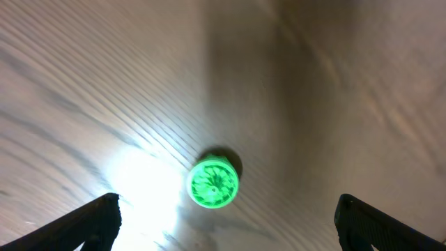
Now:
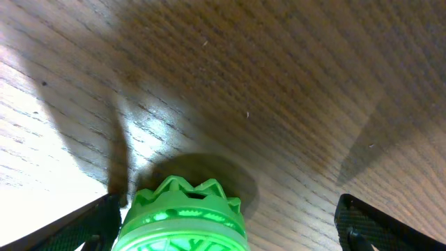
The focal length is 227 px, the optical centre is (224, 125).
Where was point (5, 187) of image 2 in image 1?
[149, 157]
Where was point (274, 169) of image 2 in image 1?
[248, 154]
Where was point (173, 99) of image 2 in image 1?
[213, 124]
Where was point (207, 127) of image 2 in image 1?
[223, 134]
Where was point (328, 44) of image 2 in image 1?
[258, 108]
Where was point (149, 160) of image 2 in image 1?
[202, 147]
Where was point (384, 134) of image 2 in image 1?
[287, 140]
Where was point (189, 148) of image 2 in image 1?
[216, 143]
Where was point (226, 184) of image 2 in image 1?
[229, 160]
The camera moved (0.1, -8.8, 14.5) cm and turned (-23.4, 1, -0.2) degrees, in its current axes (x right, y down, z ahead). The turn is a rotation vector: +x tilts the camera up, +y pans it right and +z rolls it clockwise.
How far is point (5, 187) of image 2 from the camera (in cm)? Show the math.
Same point in image 1: (149, 157)
Lens distortion: small
With the camera's turn undone = (149, 157) rotated by (23.4, -1, 0.2) degrees = (142, 62)
Parallax in x = 142 - 5 = 137 px
Pixels from centre = 142 - 224 = -82 px
Depth = (focal length × move right - pixels from centre × move ahead) / parallax = (227 × 0.1 - (-82) × 14.5) / 137 = (22.7 - (-1189)) / 137 = 1211.7 / 137 = 8.8 cm
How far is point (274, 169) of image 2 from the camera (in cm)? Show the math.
Same point in image 1: (248, 154)
Lens distortion: small
With the camera's turn undone = (248, 154) rotated by (23.4, -1, 0.2) degrees = (245, 60)
Parallax in y = 60 - 169 = -109 px
Pixels from centre = 60 - 125 = -65 px
Depth = (focal length × move down - pixels from centre × move ahead) / parallax = (227 × (-8.8) - (-65) × 14.5) / (-109) = (-1997.6 - (-942.5)) / (-109) = -1055.1 / (-109) = 9.7 cm
